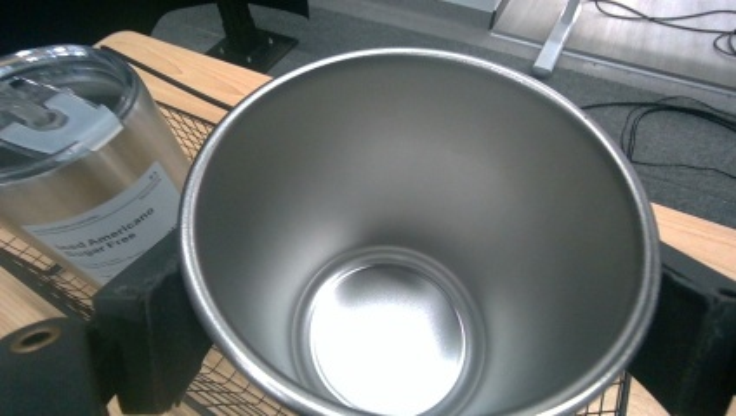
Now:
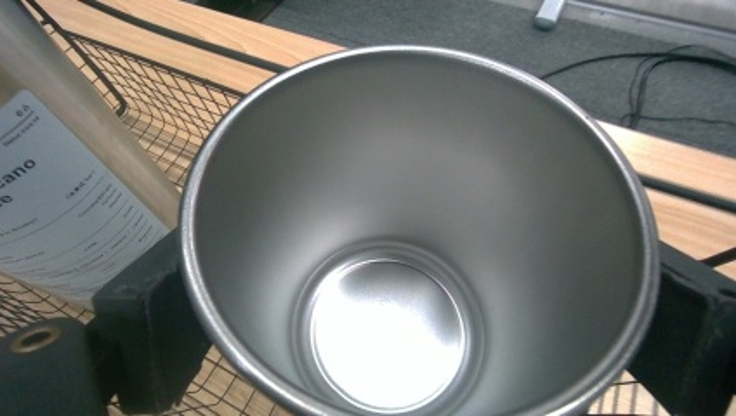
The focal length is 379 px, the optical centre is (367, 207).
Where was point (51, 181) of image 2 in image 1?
[164, 225]
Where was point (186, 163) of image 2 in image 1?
hidden
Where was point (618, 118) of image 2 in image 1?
hidden
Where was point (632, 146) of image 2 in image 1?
hidden
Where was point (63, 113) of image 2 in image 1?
[178, 177]
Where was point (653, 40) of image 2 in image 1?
[642, 91]
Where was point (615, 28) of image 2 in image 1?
[607, 78]
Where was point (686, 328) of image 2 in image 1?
on the gripper
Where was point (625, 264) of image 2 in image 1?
on the gripper
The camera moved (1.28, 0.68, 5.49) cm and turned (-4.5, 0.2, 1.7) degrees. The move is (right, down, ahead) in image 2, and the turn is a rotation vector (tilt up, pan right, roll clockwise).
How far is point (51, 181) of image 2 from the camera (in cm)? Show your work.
In image 1: (164, 225)
Lens distortion: small
With the camera's turn undone = (164, 225) rotated by (4.5, -0.2, -1.7) degrees = (163, 201)
Shift in x = 163 - 51 = 112 px
Pixels from centre = 163 - 367 = -204 px
Depth = (focal length * move right - pixels from centre * move ahead) / shift = (379 * 1.28 - (-204) * 5.49) / 112 = (485.12 - (-1119.96)) / 112 = 1605.08 / 112 = 14.3 cm
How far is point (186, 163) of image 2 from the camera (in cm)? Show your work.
In image 1: hidden, so can't triangulate
Depth ≈ 27.7 cm
